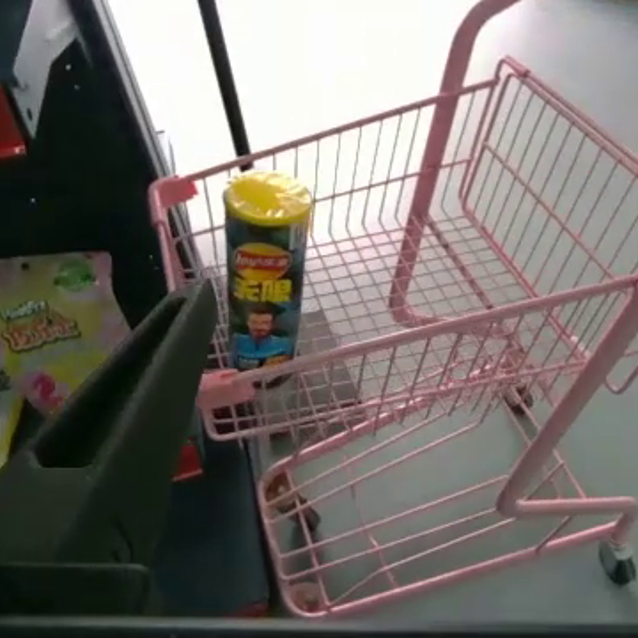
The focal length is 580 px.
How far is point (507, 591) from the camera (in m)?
1.050
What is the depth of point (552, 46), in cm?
267.1
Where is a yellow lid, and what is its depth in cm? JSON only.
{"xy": [264, 195], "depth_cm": 45.3}
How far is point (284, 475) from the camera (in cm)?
104.1
